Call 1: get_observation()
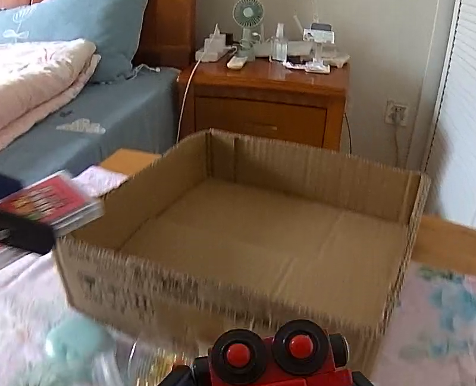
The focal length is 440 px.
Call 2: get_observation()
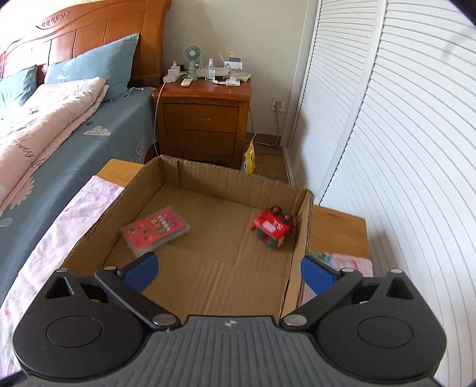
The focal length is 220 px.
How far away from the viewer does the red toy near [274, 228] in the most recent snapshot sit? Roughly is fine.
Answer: The red toy near [274, 228] in the most recent snapshot lies at roughly 272 mm from the camera.
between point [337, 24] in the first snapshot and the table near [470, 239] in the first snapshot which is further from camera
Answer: Between point [337, 24] in the first snapshot and the table near [470, 239] in the first snapshot, the more distant from the lens is point [337, 24] in the first snapshot.
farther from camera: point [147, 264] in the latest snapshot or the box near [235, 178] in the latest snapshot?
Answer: Comparing how far point [147, 264] in the latest snapshot and the box near [235, 178] in the latest snapshot are from the camera, the farther is the box near [235, 178] in the latest snapshot.
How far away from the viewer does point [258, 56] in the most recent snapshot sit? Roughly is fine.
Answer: Relative to the camera, point [258, 56] in the most recent snapshot sits at a depth of 1008 mm.
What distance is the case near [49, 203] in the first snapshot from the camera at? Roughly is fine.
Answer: The distance from the camera to the case near [49, 203] in the first snapshot is 235 mm.
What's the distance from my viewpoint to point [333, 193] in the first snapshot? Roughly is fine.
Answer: Relative to the camera, point [333, 193] in the first snapshot sits at a depth of 435 mm.
